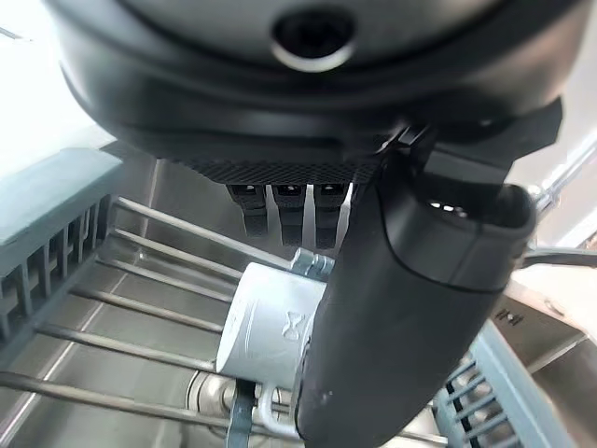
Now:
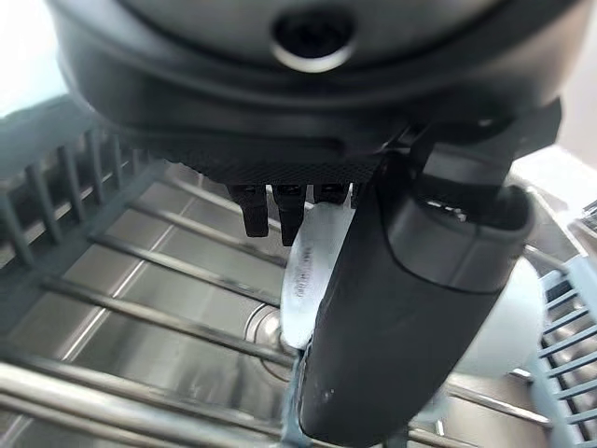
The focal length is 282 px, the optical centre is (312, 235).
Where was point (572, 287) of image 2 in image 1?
hidden
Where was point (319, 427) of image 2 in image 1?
on the gripper
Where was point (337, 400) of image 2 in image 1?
on the gripper
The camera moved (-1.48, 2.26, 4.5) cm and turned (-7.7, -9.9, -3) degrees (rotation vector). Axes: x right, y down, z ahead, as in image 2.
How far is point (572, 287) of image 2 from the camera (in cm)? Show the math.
Match in image 1: hidden, so can't triangulate
Estimated depth ≈ 21.9 cm
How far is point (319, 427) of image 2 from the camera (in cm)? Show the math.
Match in image 1: it moves with the camera, so can't triangulate
Estimated depth ≈ 8.8 cm
